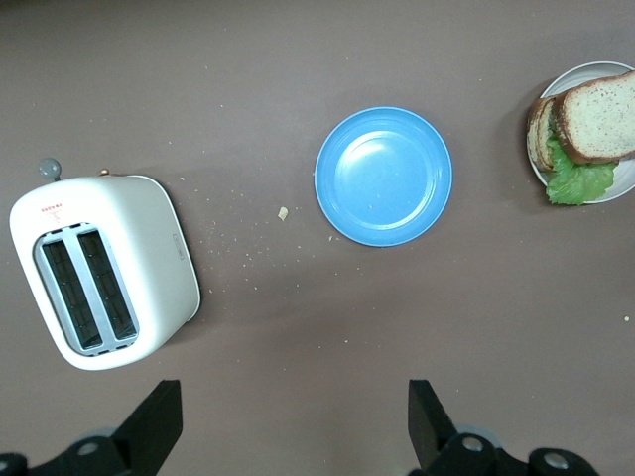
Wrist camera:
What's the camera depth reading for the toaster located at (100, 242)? ~17.8 inches
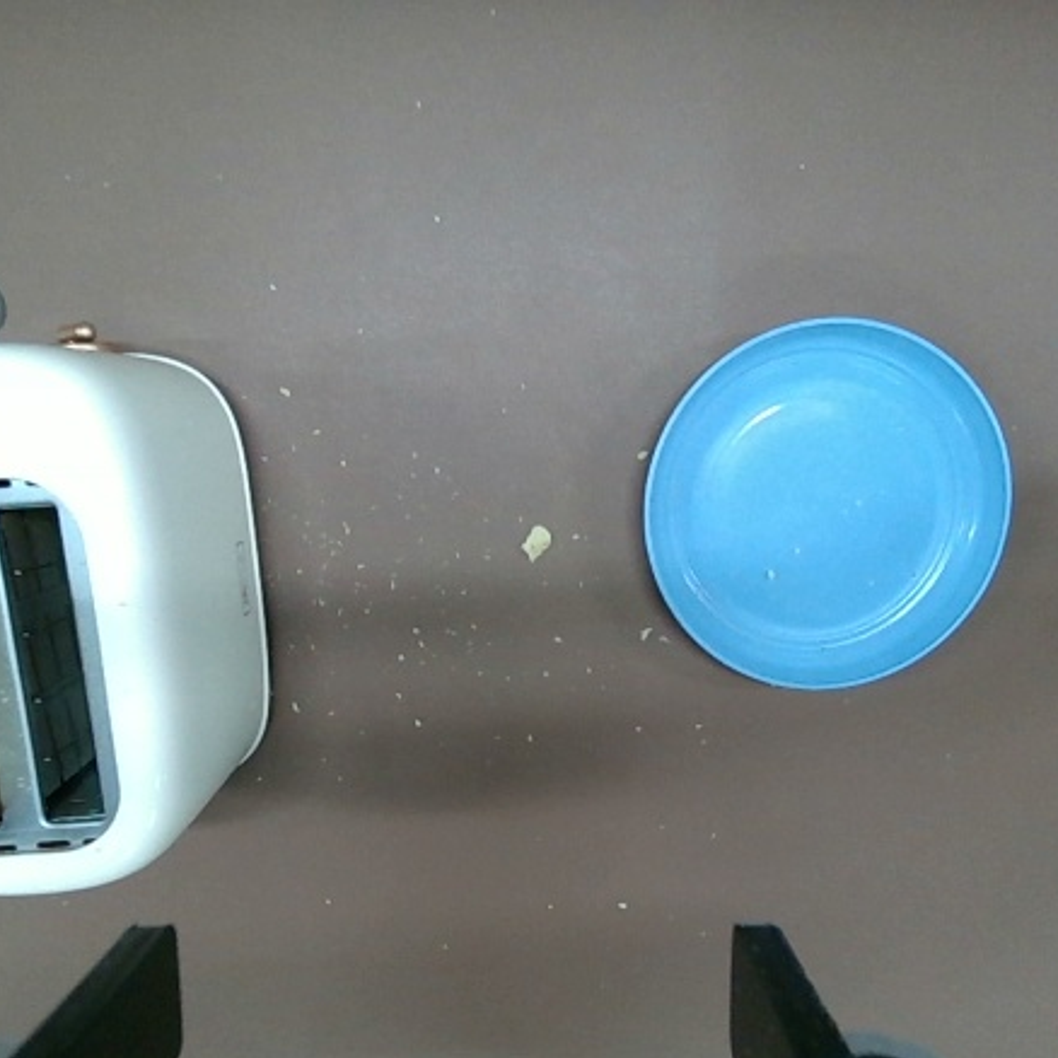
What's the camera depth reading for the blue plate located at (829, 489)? ~20.2 inches
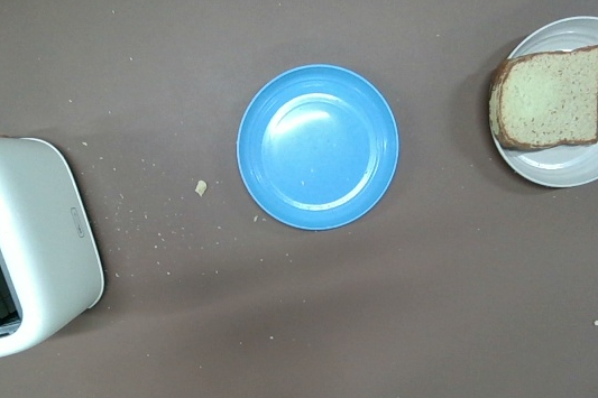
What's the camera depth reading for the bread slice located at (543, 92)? ~20.1 inches
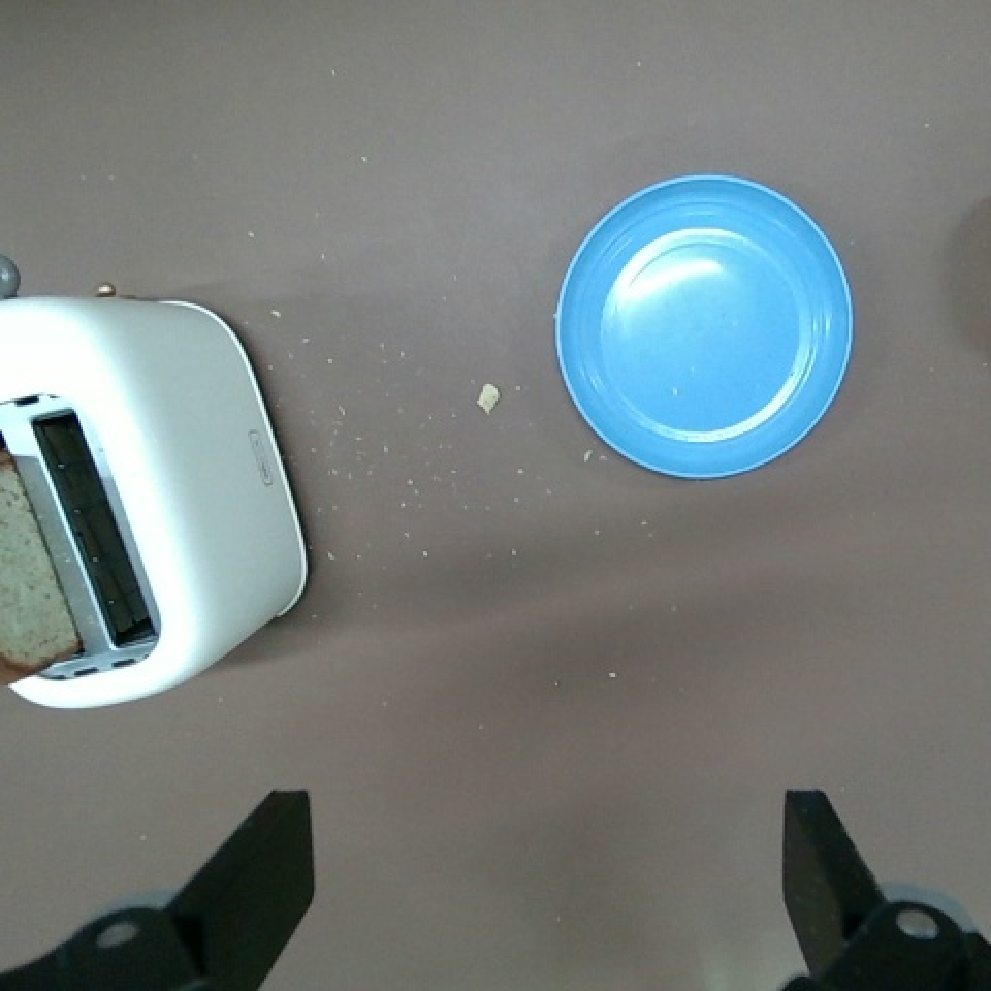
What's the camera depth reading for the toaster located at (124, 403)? ~16.2 inches
